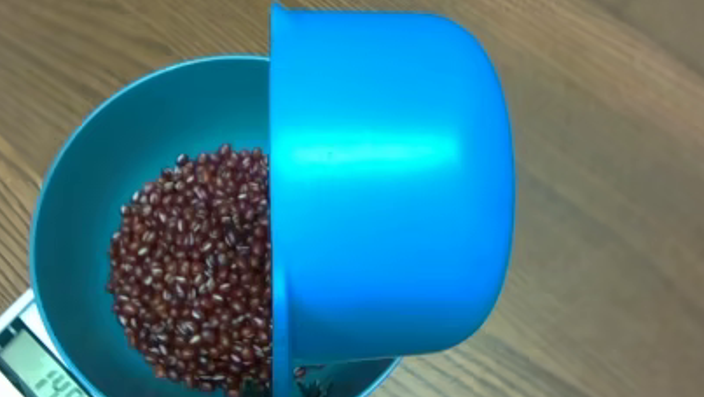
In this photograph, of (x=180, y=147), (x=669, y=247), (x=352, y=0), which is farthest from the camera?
(x=352, y=0)

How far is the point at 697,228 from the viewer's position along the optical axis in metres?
0.390

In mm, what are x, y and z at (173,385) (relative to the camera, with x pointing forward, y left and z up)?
(253, 82, -86)

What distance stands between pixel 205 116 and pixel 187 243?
0.065 metres

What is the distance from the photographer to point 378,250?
97 millimetres

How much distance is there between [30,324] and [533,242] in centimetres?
29.7

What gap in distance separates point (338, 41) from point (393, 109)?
1.8 centimetres

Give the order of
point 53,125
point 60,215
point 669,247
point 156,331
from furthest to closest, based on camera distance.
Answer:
1. point 669,247
2. point 53,125
3. point 156,331
4. point 60,215

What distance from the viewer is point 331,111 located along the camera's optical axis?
0.316ft

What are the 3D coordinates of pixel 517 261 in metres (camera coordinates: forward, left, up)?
(0.360, -0.102, -0.039)

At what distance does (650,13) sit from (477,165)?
1.349ft

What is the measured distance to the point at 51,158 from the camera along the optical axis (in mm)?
333

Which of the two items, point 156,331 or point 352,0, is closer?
point 156,331

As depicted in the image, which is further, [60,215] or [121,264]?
[121,264]

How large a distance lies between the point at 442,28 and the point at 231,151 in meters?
0.206

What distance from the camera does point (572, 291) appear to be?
1.176 feet

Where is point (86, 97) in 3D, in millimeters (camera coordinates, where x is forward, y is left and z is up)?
(352, 171, 65)

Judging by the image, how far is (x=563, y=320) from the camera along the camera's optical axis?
1.150 feet

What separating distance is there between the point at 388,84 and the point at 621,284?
1.046 feet

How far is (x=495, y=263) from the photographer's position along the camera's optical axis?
103 millimetres

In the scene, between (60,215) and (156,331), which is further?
(156,331)

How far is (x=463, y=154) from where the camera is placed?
99mm

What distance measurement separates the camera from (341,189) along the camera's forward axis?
94 millimetres
